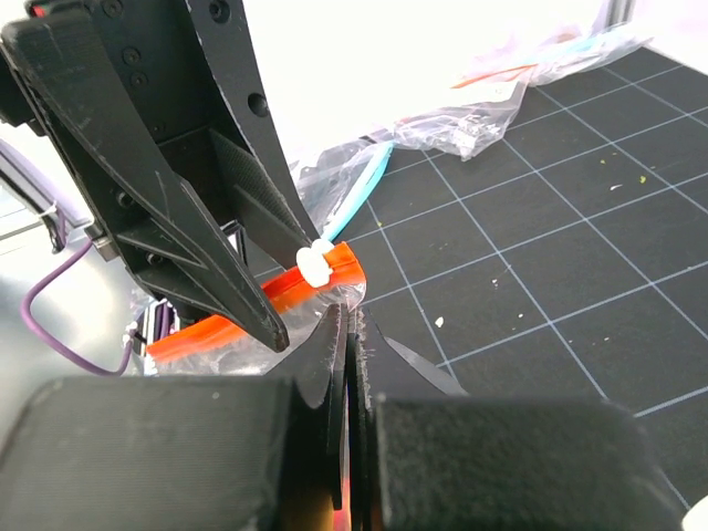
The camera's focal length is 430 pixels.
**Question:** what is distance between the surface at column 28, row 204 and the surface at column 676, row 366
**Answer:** 88.0 centimetres

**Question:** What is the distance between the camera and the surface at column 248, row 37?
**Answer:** 15.6 centimetres

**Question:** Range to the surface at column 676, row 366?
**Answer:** 36.5 centimetres

